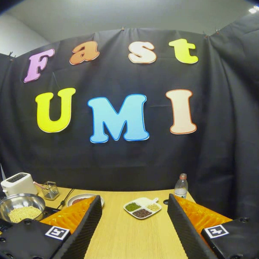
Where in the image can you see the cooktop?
[2, 225]

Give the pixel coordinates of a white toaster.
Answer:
(17, 183)

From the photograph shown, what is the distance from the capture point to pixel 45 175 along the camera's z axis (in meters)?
0.845

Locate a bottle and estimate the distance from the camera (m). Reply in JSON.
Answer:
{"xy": [181, 186], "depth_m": 0.522}

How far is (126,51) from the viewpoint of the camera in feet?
2.666

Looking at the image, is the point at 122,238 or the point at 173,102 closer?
the point at 122,238

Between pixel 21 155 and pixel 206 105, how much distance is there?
1.421 metres

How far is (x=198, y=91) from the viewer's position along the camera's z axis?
2.603 feet

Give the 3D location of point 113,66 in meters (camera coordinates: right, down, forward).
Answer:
(-0.104, -0.464, 0.814)

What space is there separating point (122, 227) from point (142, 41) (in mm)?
1244

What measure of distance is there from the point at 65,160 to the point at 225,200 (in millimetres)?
1149

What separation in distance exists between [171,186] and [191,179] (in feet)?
0.482

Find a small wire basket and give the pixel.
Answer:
(50, 190)

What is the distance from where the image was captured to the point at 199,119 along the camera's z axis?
0.793m

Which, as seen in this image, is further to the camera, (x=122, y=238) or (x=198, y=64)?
(x=198, y=64)

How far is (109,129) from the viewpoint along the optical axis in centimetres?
81.4

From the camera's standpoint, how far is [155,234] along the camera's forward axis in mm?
371

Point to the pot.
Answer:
(19, 203)

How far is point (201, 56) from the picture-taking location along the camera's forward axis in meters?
0.787

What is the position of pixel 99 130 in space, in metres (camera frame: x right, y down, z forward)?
(-0.180, 0.009, 0.817)

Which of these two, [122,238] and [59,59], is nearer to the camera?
[122,238]

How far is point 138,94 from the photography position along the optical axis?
809 millimetres
